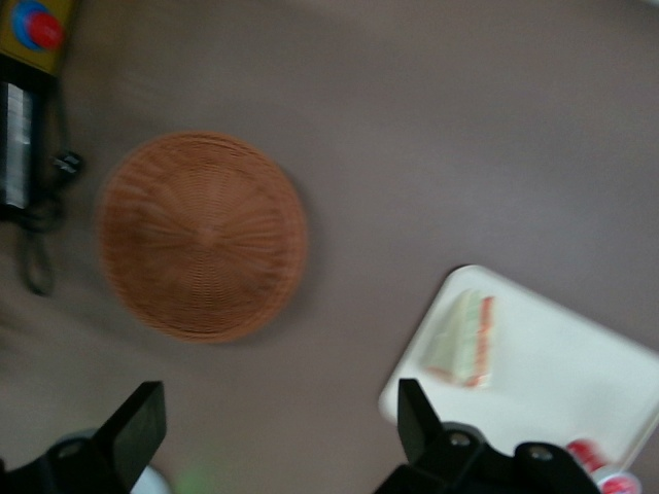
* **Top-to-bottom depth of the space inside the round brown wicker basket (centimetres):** 4.6 cm
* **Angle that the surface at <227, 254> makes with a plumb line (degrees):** 89 deg
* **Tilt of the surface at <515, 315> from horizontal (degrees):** 0 deg
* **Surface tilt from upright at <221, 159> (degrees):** 40 deg
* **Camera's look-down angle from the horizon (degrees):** 83 deg
